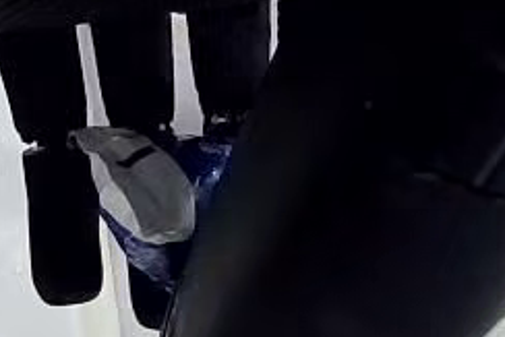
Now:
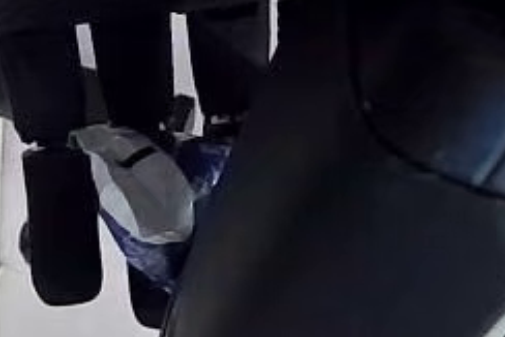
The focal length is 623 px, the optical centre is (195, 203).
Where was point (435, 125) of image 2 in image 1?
on the gripper
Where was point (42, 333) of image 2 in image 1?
out of view
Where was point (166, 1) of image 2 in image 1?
on the gripper
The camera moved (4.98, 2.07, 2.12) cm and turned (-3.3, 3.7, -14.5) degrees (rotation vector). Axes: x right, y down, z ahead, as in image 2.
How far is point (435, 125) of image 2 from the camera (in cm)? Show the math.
In image 1: it moves with the camera, so can't triangulate
Depth: about 4.3 cm
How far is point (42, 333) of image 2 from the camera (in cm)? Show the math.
In image 1: out of view, so can't triangulate
Depth: about 63.7 cm
